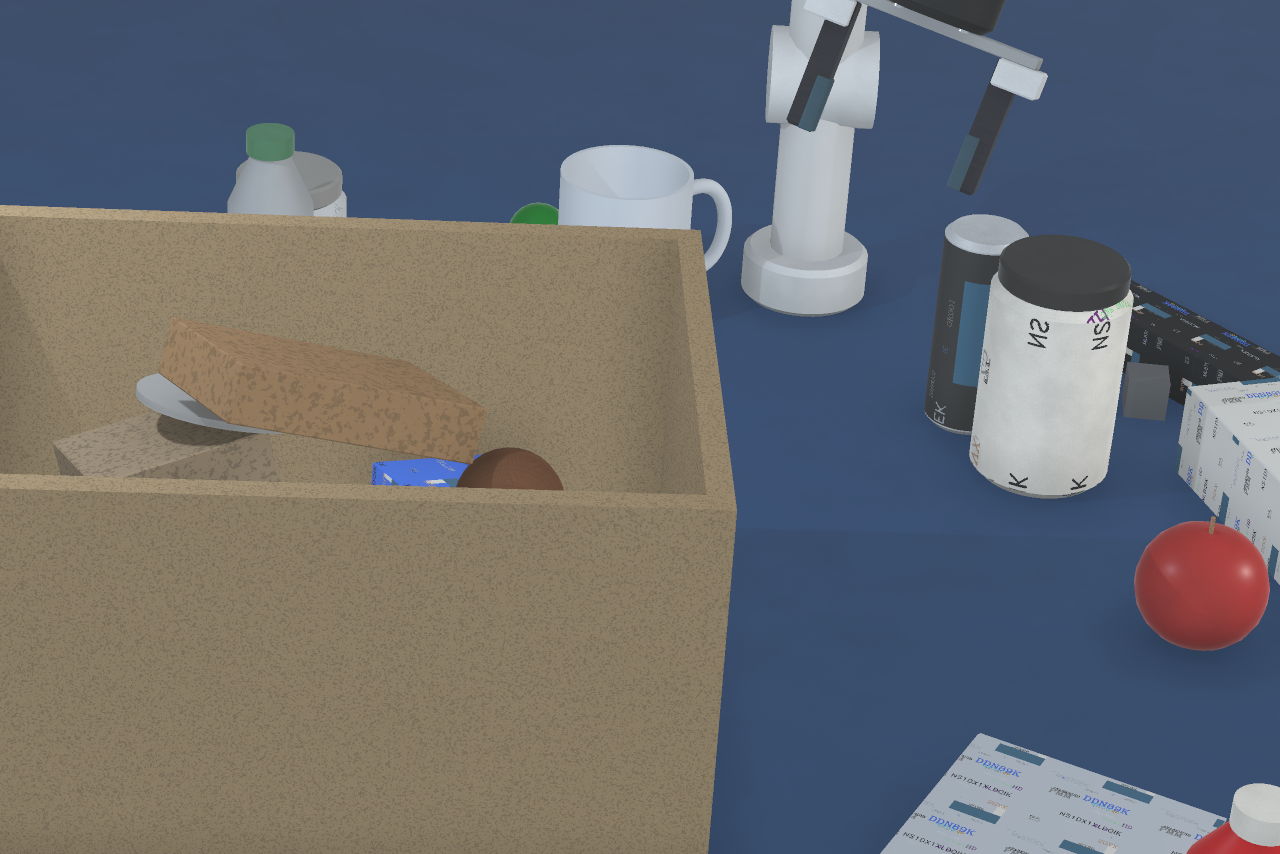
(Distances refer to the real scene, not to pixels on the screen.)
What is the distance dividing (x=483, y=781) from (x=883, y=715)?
0.28 metres

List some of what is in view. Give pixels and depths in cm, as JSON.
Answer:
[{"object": "block", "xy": [1146, 391], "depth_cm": 192.3}, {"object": "box", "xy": [321, 392], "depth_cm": 145.2}]

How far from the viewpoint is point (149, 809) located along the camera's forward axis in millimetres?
1436

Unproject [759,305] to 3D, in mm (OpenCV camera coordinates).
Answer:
(82, -83, 2045)

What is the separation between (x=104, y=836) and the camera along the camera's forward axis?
1442 mm

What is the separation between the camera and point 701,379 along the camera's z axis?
4.843 feet

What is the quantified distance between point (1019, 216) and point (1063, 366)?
0.43 meters

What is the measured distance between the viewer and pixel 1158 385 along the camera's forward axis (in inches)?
75.59

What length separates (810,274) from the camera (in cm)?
201.6

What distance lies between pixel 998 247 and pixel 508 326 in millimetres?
358

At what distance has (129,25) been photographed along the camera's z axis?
2.42 metres

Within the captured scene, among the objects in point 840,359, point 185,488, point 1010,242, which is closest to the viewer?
point 185,488

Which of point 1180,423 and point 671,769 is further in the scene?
point 1180,423

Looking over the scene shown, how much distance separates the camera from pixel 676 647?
1402 millimetres

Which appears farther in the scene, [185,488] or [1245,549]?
[1245,549]

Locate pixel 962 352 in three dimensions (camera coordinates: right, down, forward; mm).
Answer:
(202, -47, 1869)

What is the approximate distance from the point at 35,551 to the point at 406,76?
3.478 ft

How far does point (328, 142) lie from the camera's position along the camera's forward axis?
224.3 centimetres
